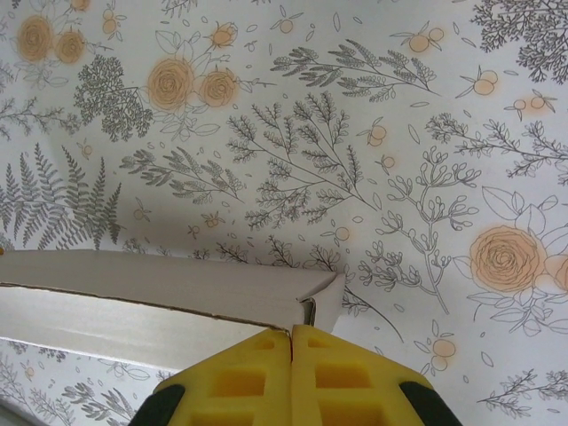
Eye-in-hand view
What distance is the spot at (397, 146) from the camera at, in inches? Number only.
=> 8.7
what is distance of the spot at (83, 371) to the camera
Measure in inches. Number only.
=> 11.4
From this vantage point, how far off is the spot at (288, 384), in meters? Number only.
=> 0.063
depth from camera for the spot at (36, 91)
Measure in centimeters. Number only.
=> 30.2
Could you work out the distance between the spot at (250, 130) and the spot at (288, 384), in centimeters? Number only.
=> 20.7
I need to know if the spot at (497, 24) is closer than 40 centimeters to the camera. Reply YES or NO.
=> YES.
